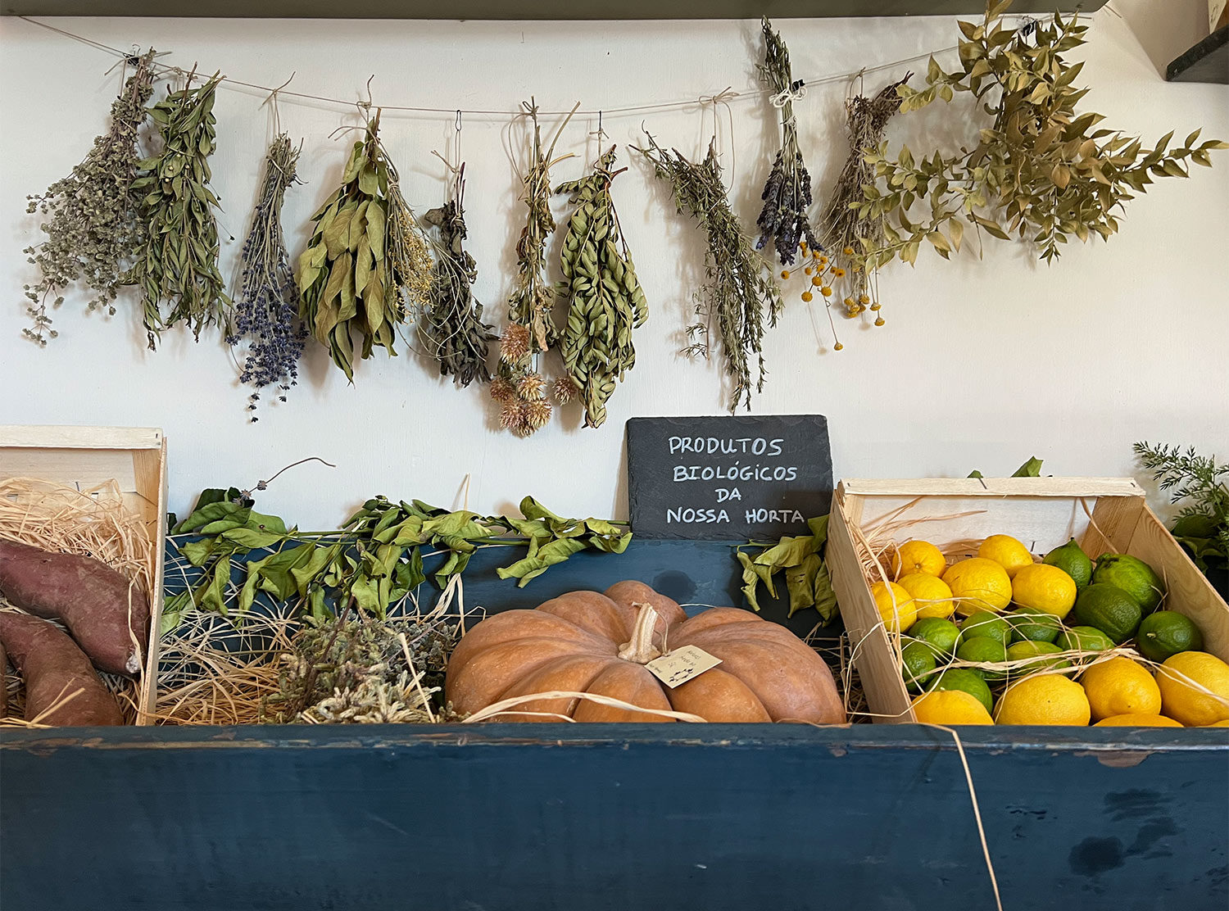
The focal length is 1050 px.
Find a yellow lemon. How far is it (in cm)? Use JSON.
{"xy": [1044, 702], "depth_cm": 80.1}
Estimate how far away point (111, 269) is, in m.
1.006
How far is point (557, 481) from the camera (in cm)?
109.0
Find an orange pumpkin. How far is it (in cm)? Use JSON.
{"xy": [622, 655], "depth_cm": 83.3}
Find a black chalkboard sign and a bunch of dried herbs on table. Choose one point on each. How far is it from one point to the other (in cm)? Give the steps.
Black chalkboard sign: at (727, 476), depth ≈ 105.0 cm
Bunch of dried herbs on table: at (359, 551), depth ≈ 101.2 cm
Gap across the image ≈ 36.6 cm
Depth gap = 105.0 − 101.2 = 3.8 cm
Total distance = √(gap across the image² + depth gap²) = √(36.6² + 3.8²) = 36.8 cm
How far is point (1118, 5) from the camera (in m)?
1.014
